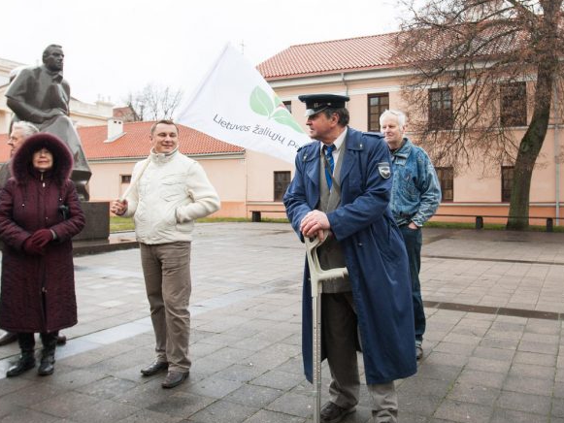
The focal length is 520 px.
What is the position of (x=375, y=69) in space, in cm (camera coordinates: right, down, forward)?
(525, -800, 2829)

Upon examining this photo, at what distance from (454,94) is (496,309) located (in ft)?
52.0

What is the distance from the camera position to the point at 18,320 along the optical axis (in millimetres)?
4290

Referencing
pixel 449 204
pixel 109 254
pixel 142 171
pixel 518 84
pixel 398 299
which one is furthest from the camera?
pixel 449 204

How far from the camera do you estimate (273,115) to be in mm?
5129

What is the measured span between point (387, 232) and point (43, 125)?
892 centimetres

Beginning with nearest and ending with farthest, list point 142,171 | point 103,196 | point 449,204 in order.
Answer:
1. point 142,171
2. point 449,204
3. point 103,196

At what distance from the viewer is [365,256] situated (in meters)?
2.89

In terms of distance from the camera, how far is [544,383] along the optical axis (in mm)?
3739

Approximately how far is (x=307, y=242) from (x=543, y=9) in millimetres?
18286

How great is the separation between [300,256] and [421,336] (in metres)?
7.47

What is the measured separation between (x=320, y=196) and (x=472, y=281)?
6.07 meters

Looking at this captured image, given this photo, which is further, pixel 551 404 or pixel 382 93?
pixel 382 93

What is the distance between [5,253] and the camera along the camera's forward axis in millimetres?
4382

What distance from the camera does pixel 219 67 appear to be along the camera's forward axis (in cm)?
501

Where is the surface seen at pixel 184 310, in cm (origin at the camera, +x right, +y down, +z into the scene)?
(-74, 77, 413)

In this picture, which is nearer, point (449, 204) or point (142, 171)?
point (142, 171)

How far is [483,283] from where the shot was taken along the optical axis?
810 cm

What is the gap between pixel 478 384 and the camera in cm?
377

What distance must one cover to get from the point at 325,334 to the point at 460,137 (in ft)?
59.9

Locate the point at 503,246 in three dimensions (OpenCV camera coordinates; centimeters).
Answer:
(632, 101, 1428)

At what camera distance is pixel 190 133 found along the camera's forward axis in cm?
3731
